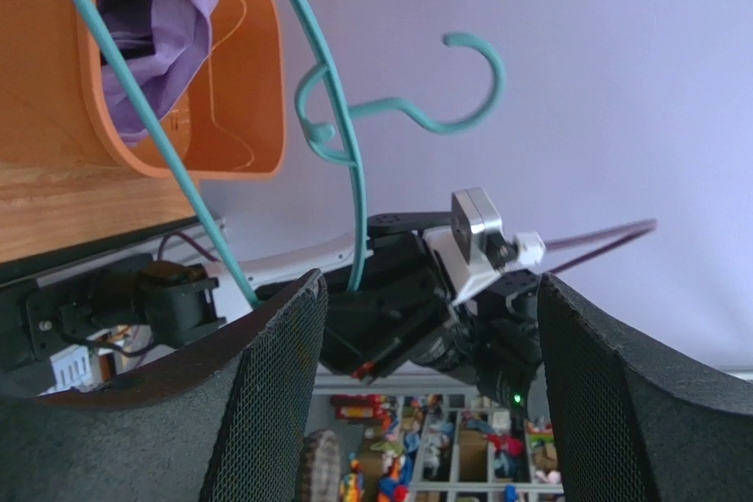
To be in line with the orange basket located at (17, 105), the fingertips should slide 0.334 m to the left.
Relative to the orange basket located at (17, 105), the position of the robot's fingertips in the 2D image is lower.
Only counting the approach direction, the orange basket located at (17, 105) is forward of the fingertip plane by 0.249 m.
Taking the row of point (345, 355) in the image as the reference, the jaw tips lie above it.
